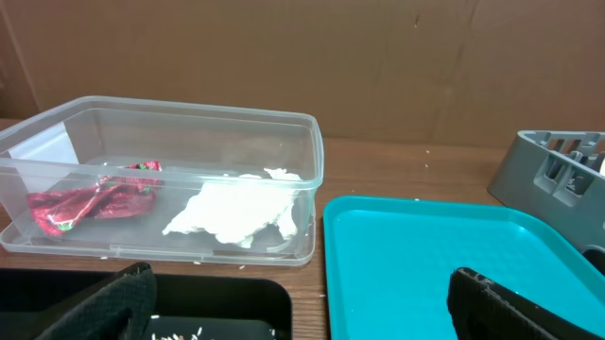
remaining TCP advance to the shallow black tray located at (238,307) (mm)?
112 mm
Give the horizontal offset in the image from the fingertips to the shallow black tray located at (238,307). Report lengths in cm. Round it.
left: 5 cm
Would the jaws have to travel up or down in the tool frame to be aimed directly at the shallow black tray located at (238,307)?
down
